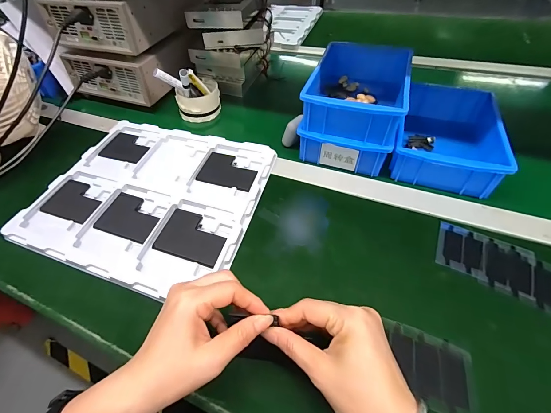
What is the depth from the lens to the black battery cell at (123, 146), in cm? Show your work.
Edges: (98, 154), (149, 149)
Real span across the line of sight: about 9.1 cm
Span in pixels = sqrt((149 - 98)^2 + (154 - 149)^2) = 51 px
Focal length: about 300 px
Depth = focal length * real span / span in pixels = 300 * 9.1 / 51 = 53.5 cm
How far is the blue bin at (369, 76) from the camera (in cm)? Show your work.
Edges: (299, 94), (409, 94)
Real span across the line of sight: about 16.7 cm
Span in pixels = 409 - 299 = 110 px
Depth = focal length * real span / span in pixels = 300 * 16.7 / 110 = 45.5 cm
